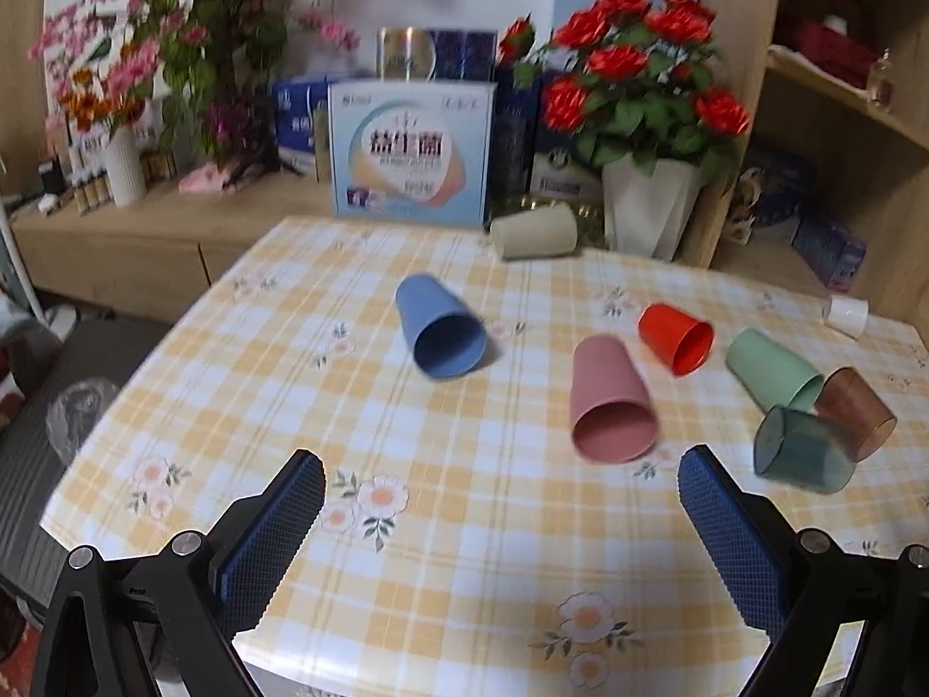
Planning a pinch grasp on the beige cup at (547, 231): how wide is it?
A. 2.5 inches
B. 1.5 inches
C. 0.9 inches
A. 2.5 inches
To grasp the pink cup at (607, 386), what opening width is needed?
A. 1.5 inches
B. 0.6 inches
C. 0.9 inches
D. 2.4 inches
D. 2.4 inches
Tell me the distance between the green cup at (777, 377) and the pink cup at (607, 386).
A. 2.0 inches
B. 15.8 inches
C. 7.9 inches
D. 3.9 inches
C. 7.9 inches
Please, the length of the beige cup at (547, 231)?
A. 4.5 inches
B. 8.5 inches
C. 15.9 inches
A. 4.5 inches
